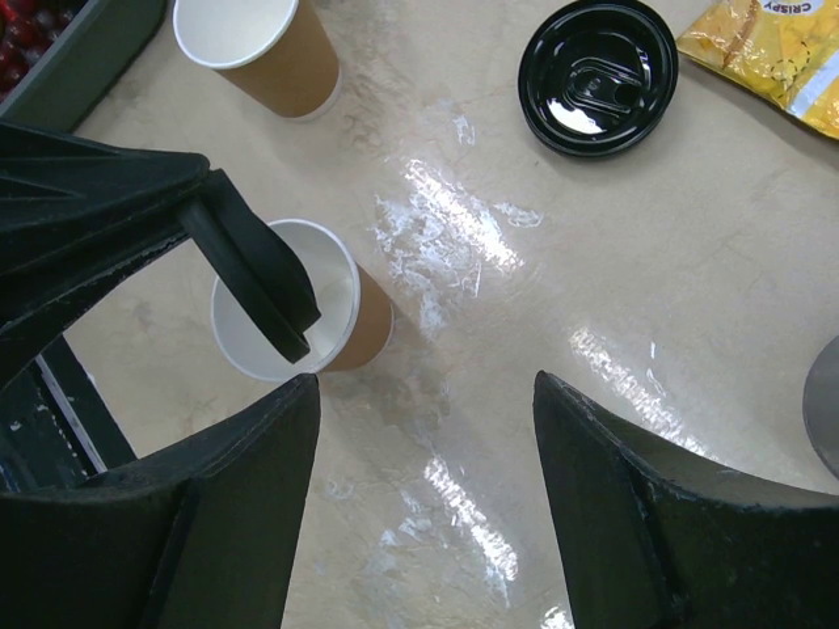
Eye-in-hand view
- Would a leftward swipe starting at the black lid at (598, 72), as seen by the camera, head toward the kraft cup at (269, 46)?
[A] no
[B] yes
- B
- With x increasing rightward in the image, would sorting the list [the black lid, the kraft cup] by descending x leave it unchanged?
[A] yes
[B] no
- A
